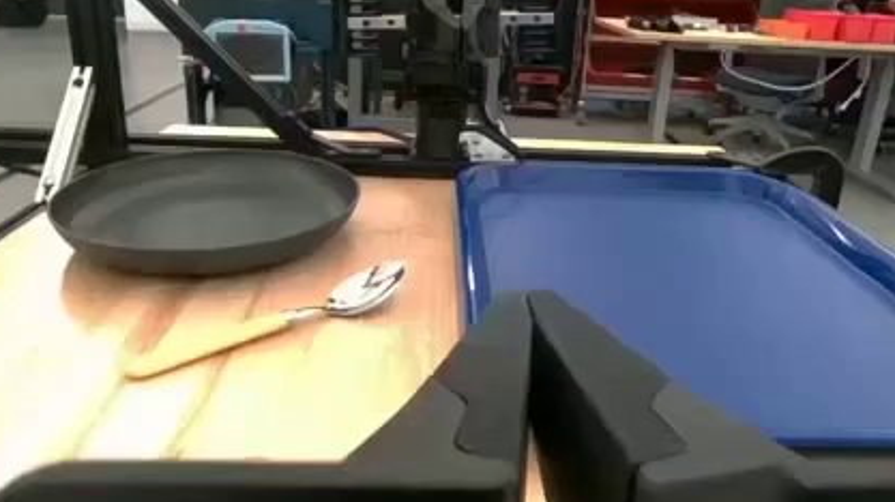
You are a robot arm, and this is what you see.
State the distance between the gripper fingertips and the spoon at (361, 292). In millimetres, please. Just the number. 380
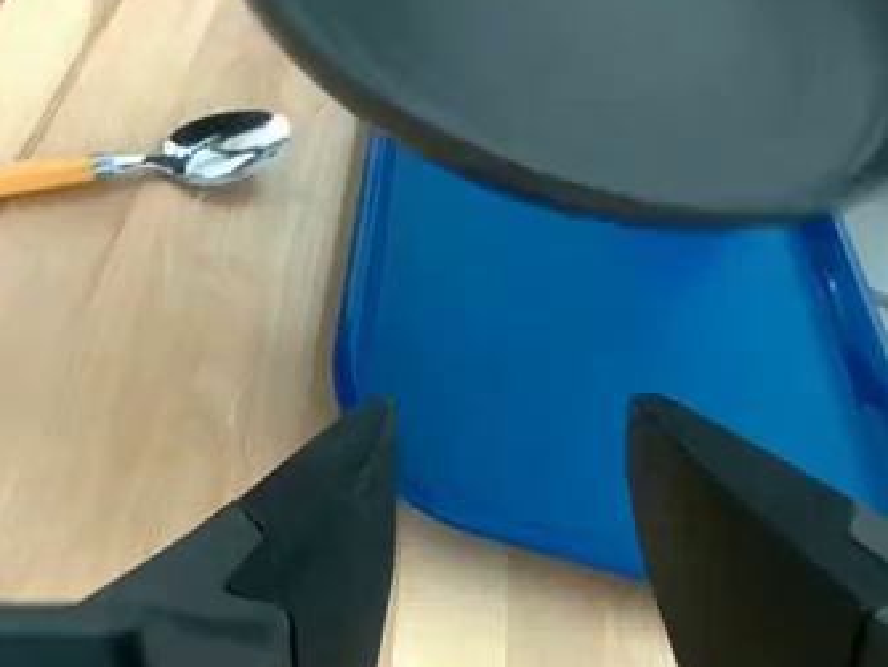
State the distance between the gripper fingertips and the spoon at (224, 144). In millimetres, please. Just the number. 327
